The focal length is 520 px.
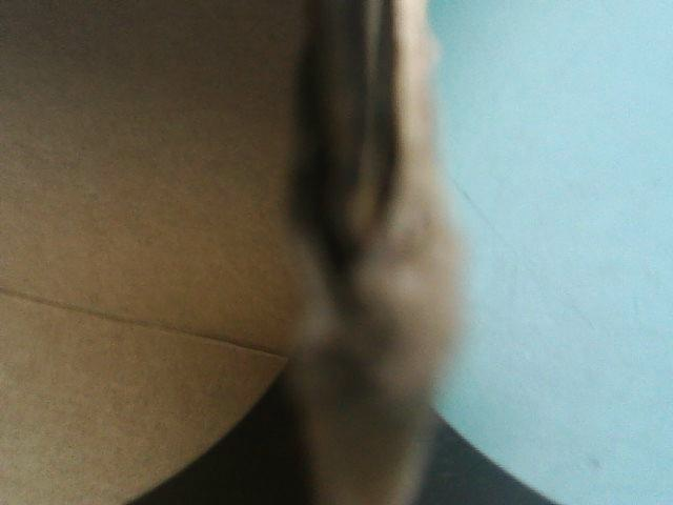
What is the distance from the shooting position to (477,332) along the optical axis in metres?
0.211

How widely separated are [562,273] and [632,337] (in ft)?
0.115

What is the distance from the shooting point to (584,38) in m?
0.238

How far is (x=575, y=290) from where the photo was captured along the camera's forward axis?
211 millimetres

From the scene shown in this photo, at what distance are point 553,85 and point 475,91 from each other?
3.4 centimetres

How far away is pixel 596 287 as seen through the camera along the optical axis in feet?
0.691

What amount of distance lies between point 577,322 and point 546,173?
2.49 inches

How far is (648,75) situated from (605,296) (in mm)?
101

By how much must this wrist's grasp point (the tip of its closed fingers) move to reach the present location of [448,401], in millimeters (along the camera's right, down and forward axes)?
(43, 36, 84)

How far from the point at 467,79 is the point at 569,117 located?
4.7 centimetres

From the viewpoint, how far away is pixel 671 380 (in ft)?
0.657

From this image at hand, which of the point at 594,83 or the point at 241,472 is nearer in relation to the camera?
the point at 241,472

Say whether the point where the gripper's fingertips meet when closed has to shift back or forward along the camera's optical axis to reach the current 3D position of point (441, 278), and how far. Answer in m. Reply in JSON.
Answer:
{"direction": "forward", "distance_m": 0.094}

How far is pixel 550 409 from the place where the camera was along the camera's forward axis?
20.2 centimetres

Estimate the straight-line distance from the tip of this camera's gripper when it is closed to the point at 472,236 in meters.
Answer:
0.117

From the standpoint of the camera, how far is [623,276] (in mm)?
210

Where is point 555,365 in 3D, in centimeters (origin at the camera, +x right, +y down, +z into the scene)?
(8.6, 5.4, 20.6)

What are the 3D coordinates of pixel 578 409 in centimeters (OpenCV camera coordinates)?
(9.3, 7.0, 20.1)

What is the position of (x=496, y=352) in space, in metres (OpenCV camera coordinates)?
(0.064, 0.050, 0.209)

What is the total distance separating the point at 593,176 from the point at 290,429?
0.192m

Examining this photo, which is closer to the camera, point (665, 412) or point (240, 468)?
point (240, 468)

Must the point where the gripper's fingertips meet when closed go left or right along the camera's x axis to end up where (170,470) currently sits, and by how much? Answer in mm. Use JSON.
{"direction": "left", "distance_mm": 57}

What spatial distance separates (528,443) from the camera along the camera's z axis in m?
0.200

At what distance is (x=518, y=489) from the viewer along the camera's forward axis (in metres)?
0.062

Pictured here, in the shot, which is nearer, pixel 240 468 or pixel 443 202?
pixel 240 468
